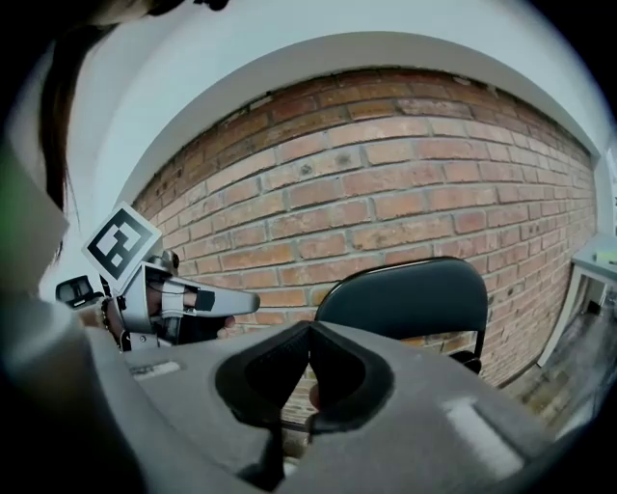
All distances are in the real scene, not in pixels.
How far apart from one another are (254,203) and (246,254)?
13.4 centimetres

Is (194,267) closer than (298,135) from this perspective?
No

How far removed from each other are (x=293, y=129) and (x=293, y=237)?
10.24 inches

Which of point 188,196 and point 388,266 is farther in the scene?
point 188,196

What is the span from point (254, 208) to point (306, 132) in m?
0.219

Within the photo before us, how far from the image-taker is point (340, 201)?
0.296 m

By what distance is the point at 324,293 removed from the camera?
336 millimetres

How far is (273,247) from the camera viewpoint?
1.132 ft

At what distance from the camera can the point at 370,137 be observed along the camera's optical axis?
25.7 cm

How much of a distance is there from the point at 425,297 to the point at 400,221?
0.167 meters

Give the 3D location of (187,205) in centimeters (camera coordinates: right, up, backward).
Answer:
(-41.3, 14.8, -39.1)

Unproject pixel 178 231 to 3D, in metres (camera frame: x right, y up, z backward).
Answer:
(-0.477, 0.065, -0.418)

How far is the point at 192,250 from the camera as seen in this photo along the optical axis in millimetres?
413

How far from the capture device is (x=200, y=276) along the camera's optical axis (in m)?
0.423

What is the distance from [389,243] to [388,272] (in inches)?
2.44

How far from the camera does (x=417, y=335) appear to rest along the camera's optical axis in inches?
10.35

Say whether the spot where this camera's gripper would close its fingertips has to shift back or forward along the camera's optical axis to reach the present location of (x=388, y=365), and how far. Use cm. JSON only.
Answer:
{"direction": "back", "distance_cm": 5.7}

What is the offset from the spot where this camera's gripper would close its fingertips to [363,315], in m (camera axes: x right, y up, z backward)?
(0.117, -0.083, -0.170)

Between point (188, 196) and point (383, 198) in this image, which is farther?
point (188, 196)

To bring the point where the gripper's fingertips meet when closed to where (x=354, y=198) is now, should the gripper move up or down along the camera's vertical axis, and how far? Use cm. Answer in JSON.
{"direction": "up", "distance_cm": 16.0}

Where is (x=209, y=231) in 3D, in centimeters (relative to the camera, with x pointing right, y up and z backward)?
(-30.2, 5.4, -38.2)

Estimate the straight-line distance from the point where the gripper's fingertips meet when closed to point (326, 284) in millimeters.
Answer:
231

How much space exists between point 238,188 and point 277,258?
20.9cm

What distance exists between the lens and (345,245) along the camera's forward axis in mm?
309

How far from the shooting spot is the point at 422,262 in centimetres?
25.9
